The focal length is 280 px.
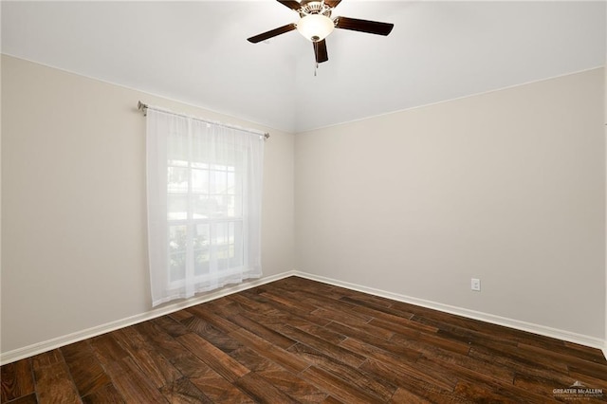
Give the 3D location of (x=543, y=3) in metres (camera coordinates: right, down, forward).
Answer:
(1.78, -1.47, 2.07)

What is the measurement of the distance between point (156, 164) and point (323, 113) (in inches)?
89.3

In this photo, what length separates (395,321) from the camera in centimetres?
285

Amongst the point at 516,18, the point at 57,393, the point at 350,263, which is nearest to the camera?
the point at 57,393

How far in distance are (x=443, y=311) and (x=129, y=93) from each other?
4033 millimetres

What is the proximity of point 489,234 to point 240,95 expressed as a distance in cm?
320

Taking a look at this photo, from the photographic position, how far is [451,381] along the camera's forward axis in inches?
74.5

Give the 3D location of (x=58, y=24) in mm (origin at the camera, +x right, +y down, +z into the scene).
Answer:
(-1853, -1344, 2109)

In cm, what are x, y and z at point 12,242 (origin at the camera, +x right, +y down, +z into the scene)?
(-226, 31, 217)

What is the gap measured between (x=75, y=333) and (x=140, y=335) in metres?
0.53

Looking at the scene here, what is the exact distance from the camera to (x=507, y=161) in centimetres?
274

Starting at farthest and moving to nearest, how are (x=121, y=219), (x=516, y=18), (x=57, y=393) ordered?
(x=121, y=219)
(x=516, y=18)
(x=57, y=393)

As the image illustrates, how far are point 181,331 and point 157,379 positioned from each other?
0.73 m

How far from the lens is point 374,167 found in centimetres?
369

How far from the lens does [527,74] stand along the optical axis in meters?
2.58

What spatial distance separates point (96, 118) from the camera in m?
2.59

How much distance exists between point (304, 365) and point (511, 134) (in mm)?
2837

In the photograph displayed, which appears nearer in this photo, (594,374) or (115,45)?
(594,374)

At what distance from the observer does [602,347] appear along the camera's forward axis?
2.29 metres

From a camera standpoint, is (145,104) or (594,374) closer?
(594,374)

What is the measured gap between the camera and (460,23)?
7.66 feet

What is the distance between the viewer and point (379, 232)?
3.63 metres
